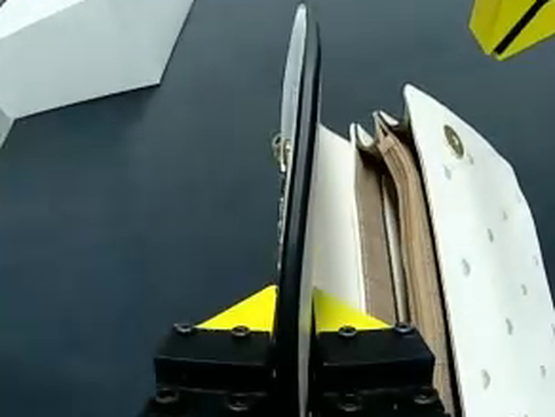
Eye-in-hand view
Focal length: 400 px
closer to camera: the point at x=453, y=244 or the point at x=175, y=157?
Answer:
Should be the point at x=453, y=244.
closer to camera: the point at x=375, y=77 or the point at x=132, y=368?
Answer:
Should be the point at x=132, y=368.
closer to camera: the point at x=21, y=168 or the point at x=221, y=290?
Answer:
Should be the point at x=221, y=290.
